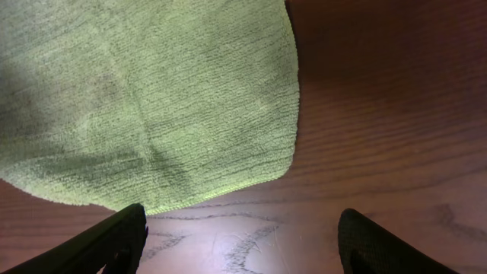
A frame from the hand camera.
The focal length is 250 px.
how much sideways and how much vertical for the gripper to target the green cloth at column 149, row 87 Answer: Left 7.9 centimeters and up 2.1 centimeters
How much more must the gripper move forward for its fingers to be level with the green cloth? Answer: 13.7 centimeters
